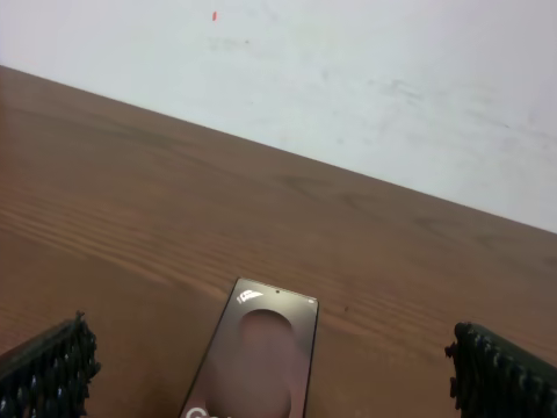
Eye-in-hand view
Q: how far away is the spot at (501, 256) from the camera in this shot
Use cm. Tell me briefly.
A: Around 50.5 cm.
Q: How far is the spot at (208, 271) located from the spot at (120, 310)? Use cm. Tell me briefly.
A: approx 8.4 cm
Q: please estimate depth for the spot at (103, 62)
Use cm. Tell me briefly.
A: About 58.5 cm from the camera.
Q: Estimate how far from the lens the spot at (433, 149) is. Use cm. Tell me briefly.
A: Looks like 57.2 cm.
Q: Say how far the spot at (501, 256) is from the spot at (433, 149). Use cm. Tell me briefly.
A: Around 18.2 cm.
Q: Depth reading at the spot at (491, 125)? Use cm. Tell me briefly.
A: Depth: 54.5 cm.
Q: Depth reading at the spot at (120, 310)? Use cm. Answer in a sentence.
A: Its depth is about 28.7 cm.
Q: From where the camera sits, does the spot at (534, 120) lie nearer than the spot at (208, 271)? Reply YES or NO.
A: NO.
